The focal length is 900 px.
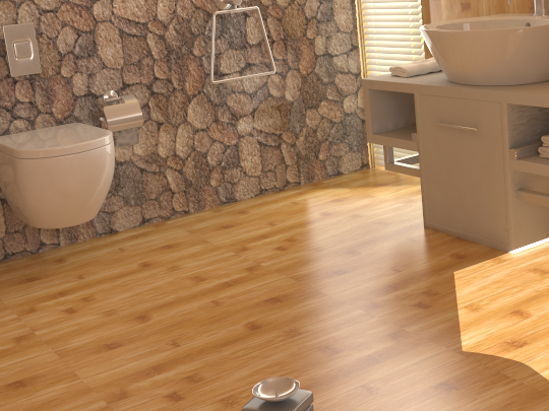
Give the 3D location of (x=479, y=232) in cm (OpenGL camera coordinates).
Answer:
(74, -10, -324)

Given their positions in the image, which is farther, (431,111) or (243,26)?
(243,26)

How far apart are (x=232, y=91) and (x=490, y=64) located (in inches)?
54.5

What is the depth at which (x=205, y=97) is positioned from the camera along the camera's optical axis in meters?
4.01

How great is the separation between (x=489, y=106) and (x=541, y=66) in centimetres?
22

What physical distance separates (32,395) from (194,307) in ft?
2.13

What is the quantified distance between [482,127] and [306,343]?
1046mm

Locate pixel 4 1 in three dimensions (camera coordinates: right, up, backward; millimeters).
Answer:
(-1043, 792, -3497)

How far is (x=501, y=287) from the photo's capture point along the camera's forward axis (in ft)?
9.28

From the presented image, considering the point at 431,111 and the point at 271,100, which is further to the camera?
the point at 271,100

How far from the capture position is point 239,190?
4180mm

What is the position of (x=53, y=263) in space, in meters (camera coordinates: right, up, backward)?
(-0.87, -0.23, -3.61)

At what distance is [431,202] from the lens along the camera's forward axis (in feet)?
11.3

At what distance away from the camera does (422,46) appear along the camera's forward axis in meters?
4.03

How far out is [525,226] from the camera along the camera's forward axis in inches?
123

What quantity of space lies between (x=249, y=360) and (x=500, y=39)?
1359 mm

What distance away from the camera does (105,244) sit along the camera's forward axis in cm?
379

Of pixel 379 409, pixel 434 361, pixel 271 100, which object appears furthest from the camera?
pixel 271 100

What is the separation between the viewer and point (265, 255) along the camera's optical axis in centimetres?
341

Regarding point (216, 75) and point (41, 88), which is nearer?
point (41, 88)

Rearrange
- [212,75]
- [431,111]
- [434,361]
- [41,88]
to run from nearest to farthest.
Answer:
[434,361] → [431,111] → [41,88] → [212,75]

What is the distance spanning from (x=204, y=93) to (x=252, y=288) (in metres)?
1.23

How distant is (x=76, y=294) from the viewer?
3220mm
